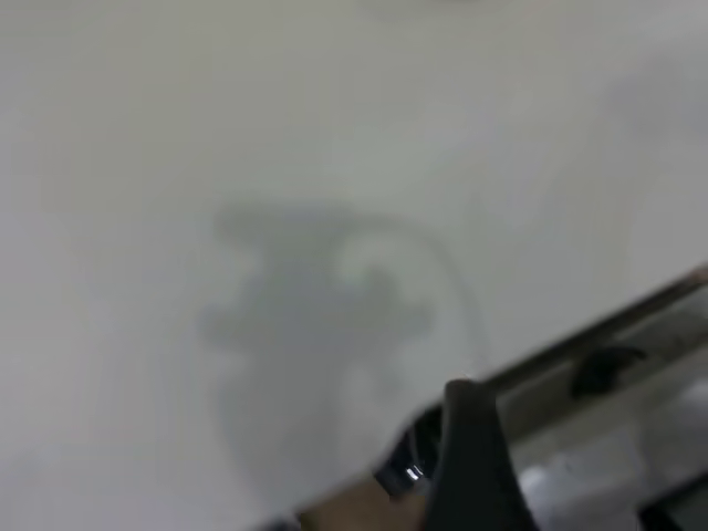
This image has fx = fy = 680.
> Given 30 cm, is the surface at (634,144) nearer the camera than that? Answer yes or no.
no
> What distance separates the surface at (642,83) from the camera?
51.5 cm
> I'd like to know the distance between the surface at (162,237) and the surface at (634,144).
36.0 cm
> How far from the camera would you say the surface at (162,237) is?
49.4 cm
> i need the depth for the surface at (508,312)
52.1 cm
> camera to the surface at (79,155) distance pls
48.6 cm
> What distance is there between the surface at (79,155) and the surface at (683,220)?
45.1 cm
